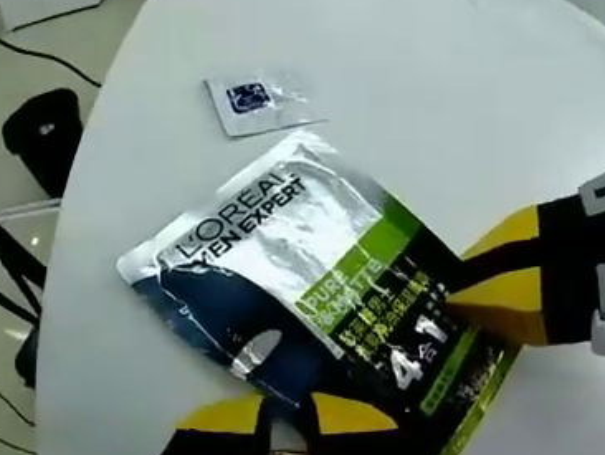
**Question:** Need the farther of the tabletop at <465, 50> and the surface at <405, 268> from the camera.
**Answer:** The tabletop at <465, 50>

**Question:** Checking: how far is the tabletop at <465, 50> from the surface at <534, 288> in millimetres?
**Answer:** About 276 mm

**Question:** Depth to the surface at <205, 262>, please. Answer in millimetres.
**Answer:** About 142 mm

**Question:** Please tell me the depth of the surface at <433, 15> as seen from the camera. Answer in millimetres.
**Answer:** About 324 mm

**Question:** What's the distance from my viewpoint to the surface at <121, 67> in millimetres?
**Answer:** About 213 mm

